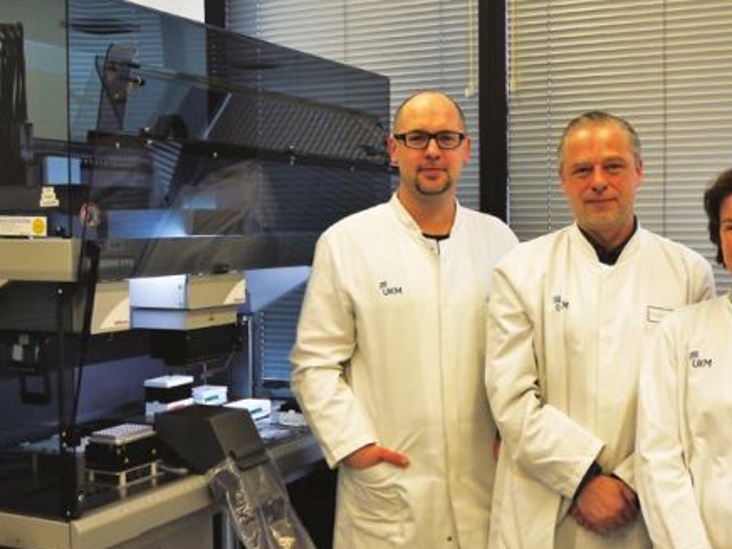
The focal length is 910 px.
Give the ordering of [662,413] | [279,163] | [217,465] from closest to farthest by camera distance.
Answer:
[662,413], [217,465], [279,163]

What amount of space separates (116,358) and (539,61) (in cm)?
167

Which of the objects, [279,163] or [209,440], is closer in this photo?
[209,440]

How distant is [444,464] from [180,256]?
0.76 meters

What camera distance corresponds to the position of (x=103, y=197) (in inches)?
74.4

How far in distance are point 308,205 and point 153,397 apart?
70cm

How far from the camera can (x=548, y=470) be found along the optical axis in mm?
1843

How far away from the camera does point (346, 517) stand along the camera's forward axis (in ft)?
7.00

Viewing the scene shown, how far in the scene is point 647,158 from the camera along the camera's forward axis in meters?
2.84

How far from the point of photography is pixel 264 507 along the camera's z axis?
6.82ft

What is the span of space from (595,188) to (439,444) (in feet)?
2.22

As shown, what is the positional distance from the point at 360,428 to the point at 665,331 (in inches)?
28.0

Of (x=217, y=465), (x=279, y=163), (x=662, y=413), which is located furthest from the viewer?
(x=279, y=163)

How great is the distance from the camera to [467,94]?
3.09 m

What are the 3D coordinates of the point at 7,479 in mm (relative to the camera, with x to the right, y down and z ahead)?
(-723, 416, 1904)

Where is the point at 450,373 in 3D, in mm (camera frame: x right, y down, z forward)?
(196, 228, 2086)

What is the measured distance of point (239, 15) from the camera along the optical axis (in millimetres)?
3482

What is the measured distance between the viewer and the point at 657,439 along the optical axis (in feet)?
5.52

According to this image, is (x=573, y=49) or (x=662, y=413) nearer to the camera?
(x=662, y=413)

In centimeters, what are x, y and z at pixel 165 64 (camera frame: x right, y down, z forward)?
(-46, -48, 214)

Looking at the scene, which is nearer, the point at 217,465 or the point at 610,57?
the point at 217,465

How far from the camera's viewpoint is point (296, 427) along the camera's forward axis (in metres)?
2.46

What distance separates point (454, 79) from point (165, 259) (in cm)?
147
